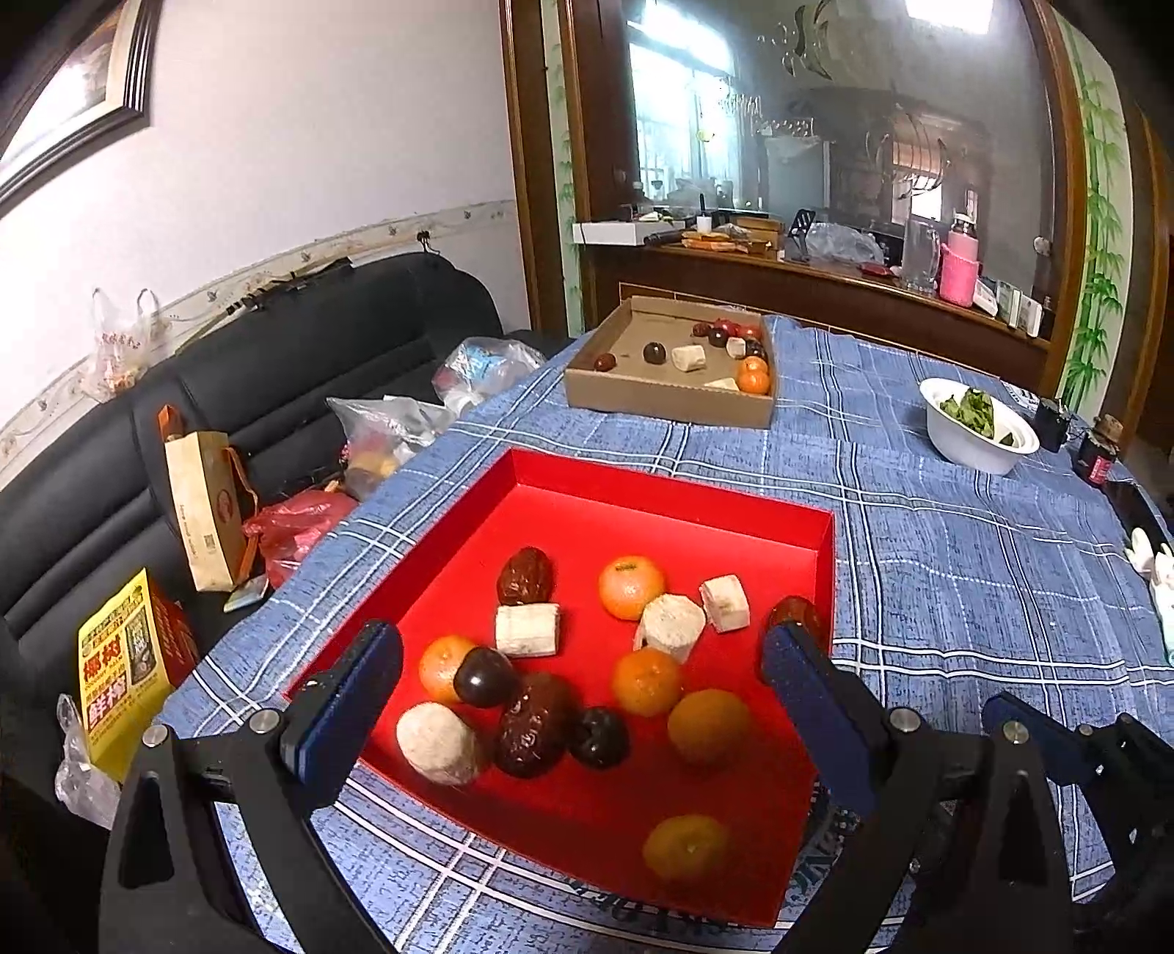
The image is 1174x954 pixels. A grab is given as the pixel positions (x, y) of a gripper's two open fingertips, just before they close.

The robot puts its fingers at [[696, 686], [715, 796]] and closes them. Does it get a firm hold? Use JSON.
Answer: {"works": true}

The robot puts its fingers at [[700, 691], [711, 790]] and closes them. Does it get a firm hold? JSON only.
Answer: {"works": true}

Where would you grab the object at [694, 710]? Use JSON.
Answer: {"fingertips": [[638, 782], [765, 696]]}

